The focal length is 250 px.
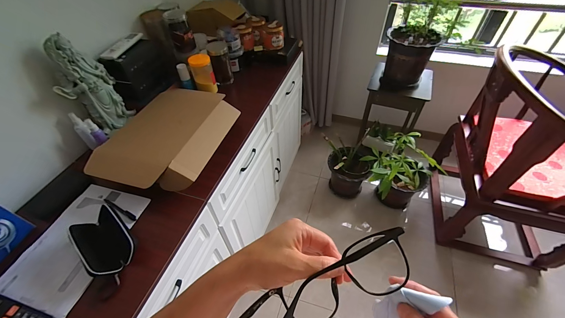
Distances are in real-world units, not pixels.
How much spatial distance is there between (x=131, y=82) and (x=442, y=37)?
137.4cm

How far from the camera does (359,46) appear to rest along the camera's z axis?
5.203ft

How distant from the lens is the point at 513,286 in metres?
1.261

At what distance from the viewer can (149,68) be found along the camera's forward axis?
955 mm

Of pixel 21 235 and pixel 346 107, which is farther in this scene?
pixel 346 107

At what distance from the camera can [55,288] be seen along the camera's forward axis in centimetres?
56.4

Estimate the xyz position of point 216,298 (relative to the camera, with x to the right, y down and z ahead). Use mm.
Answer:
(-67, 141, 252)

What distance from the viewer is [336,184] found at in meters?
1.624

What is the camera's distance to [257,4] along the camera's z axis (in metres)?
1.657

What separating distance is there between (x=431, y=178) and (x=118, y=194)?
1.726m

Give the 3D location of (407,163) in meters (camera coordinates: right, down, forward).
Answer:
(0.638, 0.024, 1.281)

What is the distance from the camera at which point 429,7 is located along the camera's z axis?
112.2 centimetres

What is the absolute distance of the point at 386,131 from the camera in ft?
5.485

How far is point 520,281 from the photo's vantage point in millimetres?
1272

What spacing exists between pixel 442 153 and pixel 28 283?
76.89 inches

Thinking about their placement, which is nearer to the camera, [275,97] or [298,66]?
[275,97]

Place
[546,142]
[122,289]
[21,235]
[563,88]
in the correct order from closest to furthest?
[122,289], [21,235], [546,142], [563,88]

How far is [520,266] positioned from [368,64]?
4.684ft

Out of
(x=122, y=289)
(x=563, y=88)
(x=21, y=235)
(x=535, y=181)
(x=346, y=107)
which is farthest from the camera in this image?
(x=346, y=107)

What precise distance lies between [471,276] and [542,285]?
327 millimetres

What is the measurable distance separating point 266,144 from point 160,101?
43.8 cm

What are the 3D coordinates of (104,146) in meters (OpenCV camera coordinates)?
(-0.526, -0.036, 0.739)

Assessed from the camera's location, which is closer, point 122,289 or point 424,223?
point 122,289
